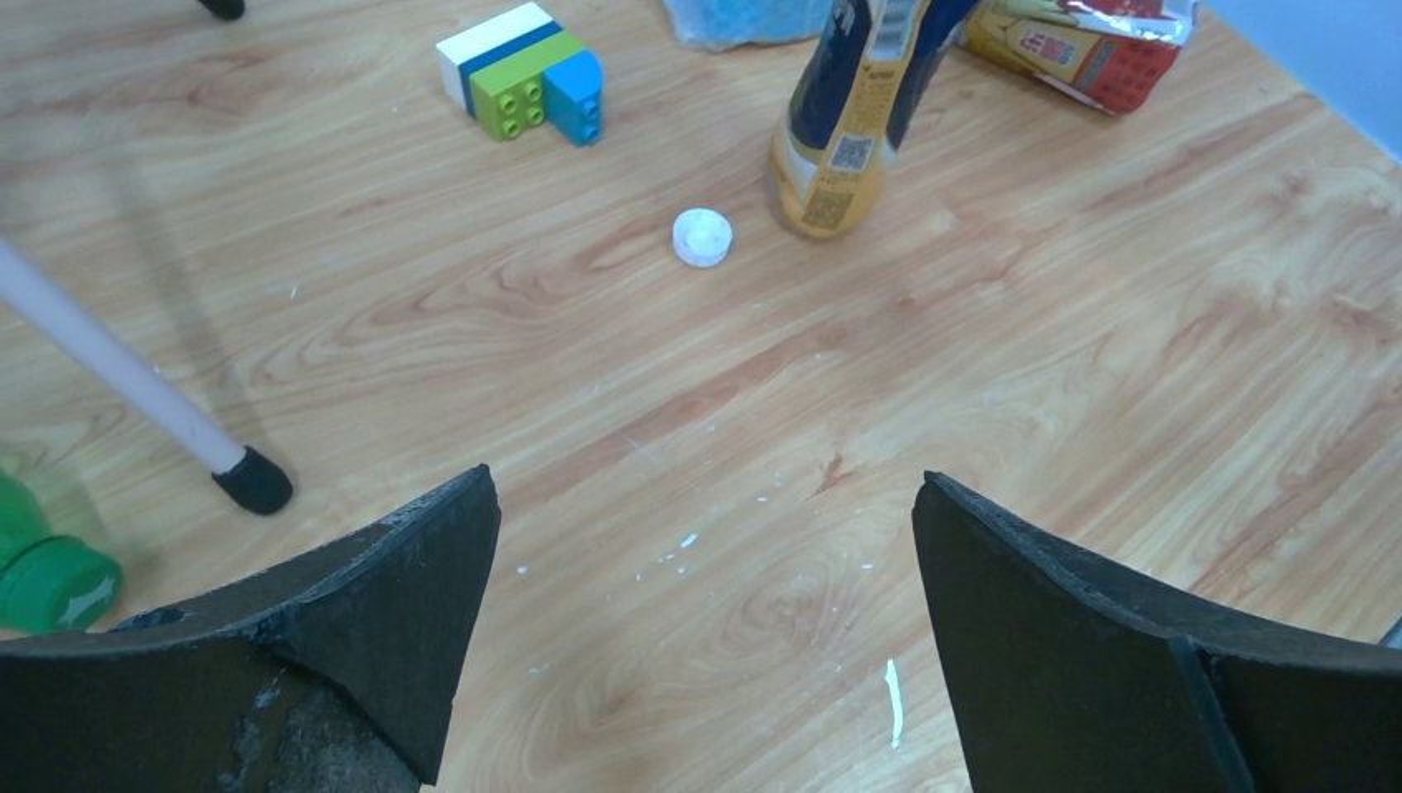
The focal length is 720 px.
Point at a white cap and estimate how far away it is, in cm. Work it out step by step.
Location: (703, 235)
Edges: (673, 237), (731, 237)
Apparent size = 731 − 673 = 58 px
Real size ≈ 3.0 cm
Depth = focal length × real size ÷ apparent size = 720 × 3.0 ÷ 58 = 37.2 cm
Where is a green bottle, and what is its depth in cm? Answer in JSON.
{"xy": [60, 582], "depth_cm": 23.0}
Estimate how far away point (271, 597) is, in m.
0.081
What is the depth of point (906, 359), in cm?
36.5
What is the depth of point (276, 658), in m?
0.071
